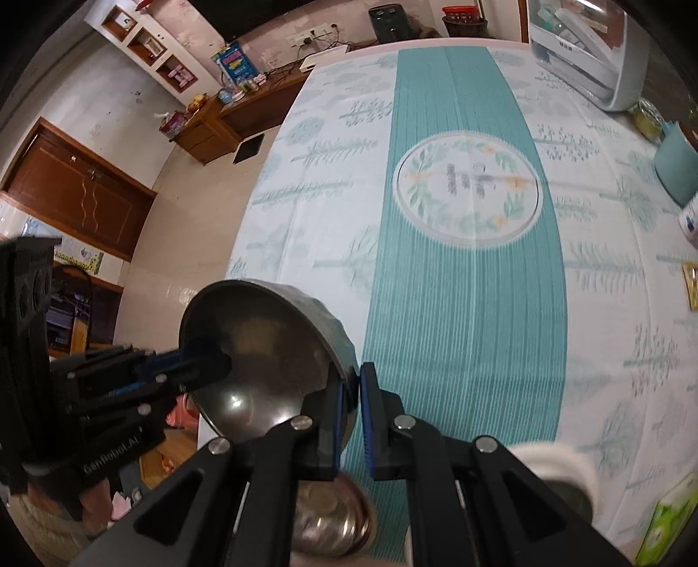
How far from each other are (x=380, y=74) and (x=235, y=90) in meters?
1.867

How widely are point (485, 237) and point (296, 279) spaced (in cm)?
24.7

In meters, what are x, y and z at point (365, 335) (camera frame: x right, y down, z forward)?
(0.017, 0.039, 0.301)

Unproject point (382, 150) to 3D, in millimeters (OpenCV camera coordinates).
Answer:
(50, -233, 365)

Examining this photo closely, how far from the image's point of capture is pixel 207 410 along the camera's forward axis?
14.4 centimetres

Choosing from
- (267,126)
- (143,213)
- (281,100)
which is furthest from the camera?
(143,213)

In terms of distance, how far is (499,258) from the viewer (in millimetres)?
266

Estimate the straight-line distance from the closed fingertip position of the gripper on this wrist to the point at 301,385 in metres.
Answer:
0.039

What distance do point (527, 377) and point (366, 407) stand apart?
22.5cm

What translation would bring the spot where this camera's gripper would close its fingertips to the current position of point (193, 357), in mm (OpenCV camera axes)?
(-94, -3, 7)

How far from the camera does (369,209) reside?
344 millimetres

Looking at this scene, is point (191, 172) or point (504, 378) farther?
point (191, 172)

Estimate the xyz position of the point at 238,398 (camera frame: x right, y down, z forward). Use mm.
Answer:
(-72, 63, 152)

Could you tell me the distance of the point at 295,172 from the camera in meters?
0.420

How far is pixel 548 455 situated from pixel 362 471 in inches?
8.02

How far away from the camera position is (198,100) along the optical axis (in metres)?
1.505

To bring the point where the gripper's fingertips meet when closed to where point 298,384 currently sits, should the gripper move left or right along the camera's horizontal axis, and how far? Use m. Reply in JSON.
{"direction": "left", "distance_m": 0.032}

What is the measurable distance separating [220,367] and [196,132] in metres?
2.411

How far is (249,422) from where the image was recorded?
148 mm

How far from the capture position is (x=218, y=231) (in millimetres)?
1655

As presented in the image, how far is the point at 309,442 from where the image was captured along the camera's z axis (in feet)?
0.245

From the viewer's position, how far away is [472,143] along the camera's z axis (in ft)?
1.031

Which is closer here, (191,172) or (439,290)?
(439,290)

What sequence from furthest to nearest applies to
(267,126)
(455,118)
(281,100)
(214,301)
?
(267,126) > (281,100) > (455,118) > (214,301)

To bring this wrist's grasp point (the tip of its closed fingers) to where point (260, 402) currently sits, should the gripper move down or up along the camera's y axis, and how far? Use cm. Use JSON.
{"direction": "down", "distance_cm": 2.7}

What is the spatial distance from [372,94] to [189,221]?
6.677 ft

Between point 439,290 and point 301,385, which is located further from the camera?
point 439,290
